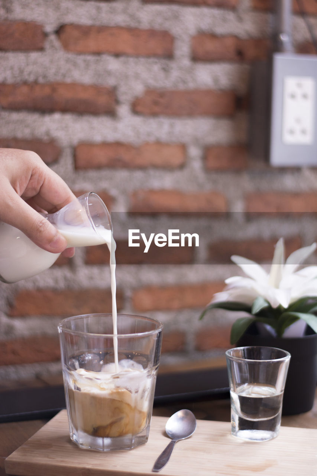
the glass of water @ <256, 391> camera distance - 54.5 centimeters
the drinking glass @ <110, 378> depth from viewpoint - 52.3 centimeters
est. distance the drinking glass @ <110, 378> to the metal spoon @ <176, 433> - 6.4 centimeters
the metal spoon observed depth - 54.2 centimeters
distance from the glass of water @ <256, 391> to the point at <304, 79> - 35.4 centimeters
